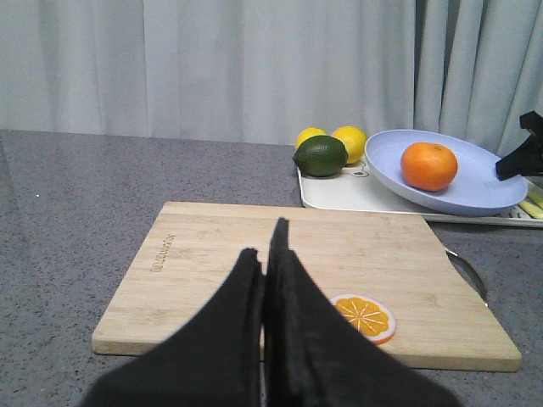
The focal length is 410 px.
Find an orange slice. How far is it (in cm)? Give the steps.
Pixel: (365, 313)
Opposite edges: (343, 294), (391, 336)
Apparent span = √((391 - 343)² + (336 - 294)²) = 64 px
Real span ≈ 5.5 cm
Depth = focal length · real span / apparent span = 410 · 5.5 / 64 = 35.2 cm
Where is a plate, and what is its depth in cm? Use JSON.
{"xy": [476, 192], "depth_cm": 62.0}
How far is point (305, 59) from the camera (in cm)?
78.2
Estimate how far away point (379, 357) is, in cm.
6.8
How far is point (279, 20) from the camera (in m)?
0.754
